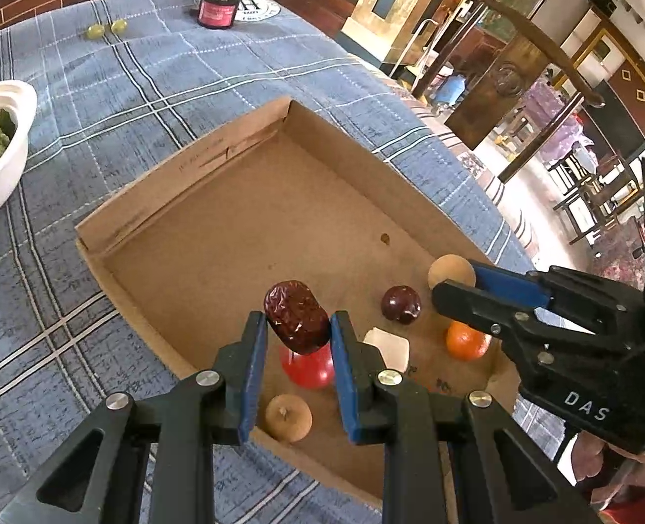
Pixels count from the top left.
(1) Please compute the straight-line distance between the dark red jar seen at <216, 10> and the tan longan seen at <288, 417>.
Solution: 47.3 cm
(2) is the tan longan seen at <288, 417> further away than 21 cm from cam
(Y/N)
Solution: N
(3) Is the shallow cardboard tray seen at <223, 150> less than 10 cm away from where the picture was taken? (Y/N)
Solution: N
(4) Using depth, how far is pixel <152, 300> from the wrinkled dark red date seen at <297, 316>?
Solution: 10.1 cm
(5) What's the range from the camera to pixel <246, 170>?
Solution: 22.8 cm
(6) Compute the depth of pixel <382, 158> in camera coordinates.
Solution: 30.2 cm
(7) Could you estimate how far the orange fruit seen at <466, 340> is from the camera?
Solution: 20.4 cm
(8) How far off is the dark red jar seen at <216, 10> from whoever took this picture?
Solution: 29.5 cm
